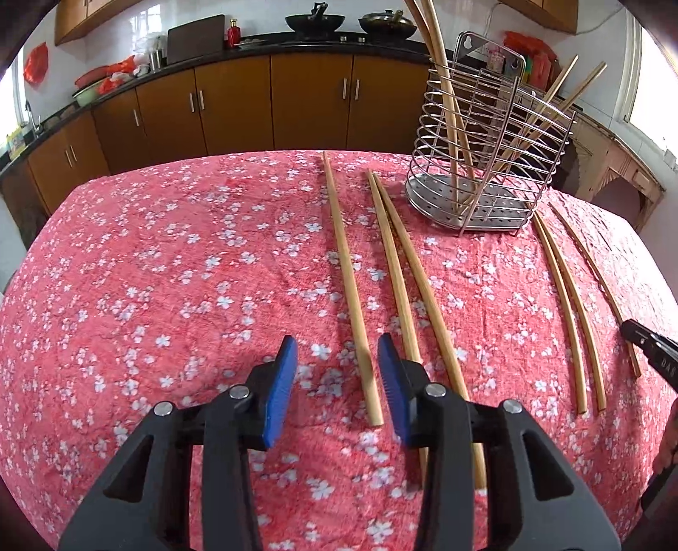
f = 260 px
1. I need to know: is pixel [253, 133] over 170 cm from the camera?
No.
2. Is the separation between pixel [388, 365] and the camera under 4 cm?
No.
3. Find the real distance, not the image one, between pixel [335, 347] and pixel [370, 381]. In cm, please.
3 cm.
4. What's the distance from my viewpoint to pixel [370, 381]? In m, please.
0.12 m.
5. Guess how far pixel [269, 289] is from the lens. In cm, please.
16 cm.
